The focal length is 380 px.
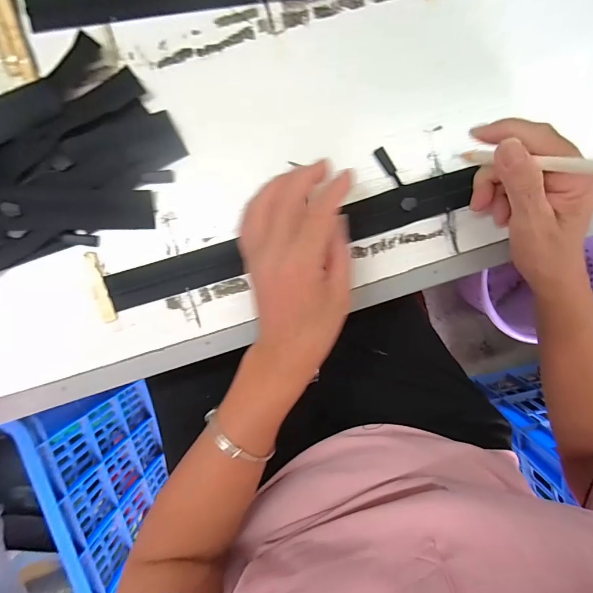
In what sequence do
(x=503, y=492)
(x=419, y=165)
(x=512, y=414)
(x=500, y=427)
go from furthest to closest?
(x=512, y=414) > (x=500, y=427) > (x=419, y=165) > (x=503, y=492)

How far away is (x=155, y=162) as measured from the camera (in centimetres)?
31.7

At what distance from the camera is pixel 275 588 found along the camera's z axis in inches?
9.33

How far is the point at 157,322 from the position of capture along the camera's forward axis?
33.1 cm

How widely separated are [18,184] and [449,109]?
0.34 meters

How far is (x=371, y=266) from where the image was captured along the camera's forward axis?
316mm

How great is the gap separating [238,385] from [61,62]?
28.7 centimetres

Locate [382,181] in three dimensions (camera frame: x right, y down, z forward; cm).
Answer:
(7.3, -9.5, 30.6)

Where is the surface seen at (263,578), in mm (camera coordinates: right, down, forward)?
(-20, 187, 249)

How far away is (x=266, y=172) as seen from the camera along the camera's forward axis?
1.035 ft

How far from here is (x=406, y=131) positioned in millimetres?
303

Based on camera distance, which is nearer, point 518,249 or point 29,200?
point 518,249

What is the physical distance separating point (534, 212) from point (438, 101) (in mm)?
129

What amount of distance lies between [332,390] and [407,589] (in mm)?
224

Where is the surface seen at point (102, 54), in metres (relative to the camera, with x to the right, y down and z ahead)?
(-0.148, -0.188, 0.314)

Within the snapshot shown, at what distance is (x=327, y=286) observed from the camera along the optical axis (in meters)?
0.26

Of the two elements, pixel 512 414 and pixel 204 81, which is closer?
pixel 204 81

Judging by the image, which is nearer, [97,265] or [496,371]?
[97,265]

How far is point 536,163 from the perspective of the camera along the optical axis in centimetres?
22.8

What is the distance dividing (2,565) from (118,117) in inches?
29.13

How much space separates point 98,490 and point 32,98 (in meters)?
0.55

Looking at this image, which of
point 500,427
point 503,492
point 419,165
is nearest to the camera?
point 503,492

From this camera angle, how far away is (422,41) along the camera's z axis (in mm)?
300
